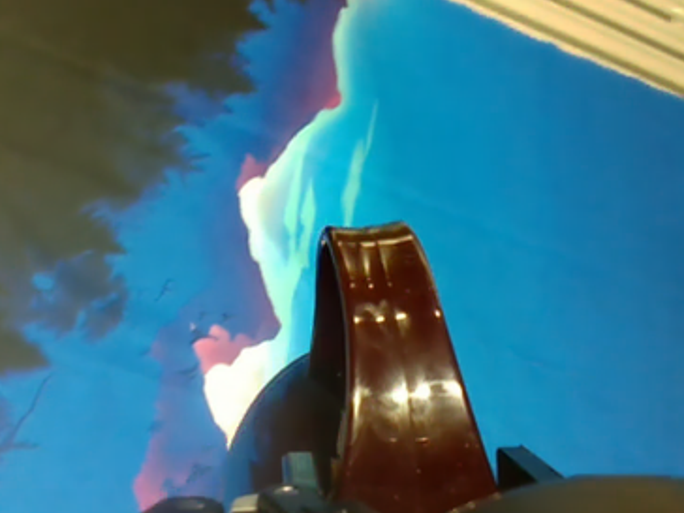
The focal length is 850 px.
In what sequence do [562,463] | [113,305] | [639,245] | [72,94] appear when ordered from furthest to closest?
[639,245] > [562,463] > [72,94] > [113,305]

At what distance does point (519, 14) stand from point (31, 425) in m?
0.604

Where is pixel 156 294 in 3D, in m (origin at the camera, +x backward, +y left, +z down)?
(-0.590, 0.131, 0.027)

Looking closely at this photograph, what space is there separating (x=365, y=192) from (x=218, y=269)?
0.492 feet

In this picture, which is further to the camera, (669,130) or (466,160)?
(669,130)

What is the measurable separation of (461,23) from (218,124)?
28.1 cm

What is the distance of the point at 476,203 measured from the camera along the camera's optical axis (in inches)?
29.21

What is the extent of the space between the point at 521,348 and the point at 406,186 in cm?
16.1

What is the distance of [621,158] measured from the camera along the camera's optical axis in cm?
82.9

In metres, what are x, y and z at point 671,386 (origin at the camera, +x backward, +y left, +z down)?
(-0.744, -0.275, 0.109)

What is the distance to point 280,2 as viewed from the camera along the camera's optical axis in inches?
29.26

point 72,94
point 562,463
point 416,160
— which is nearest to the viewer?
point 72,94

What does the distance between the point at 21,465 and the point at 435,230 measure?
37.4 centimetres

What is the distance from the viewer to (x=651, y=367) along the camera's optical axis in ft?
2.440

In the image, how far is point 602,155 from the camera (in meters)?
0.822

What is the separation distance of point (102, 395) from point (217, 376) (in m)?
0.081

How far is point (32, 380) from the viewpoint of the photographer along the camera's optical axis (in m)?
0.533

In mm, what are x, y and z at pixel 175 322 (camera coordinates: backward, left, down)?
(-588, 117, 46)

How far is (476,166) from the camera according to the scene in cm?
75.8

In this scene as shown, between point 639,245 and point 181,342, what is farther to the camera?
point 639,245

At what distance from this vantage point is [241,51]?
2.316 ft

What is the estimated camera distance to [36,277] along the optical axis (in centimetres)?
56.0

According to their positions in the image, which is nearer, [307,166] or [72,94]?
[72,94]
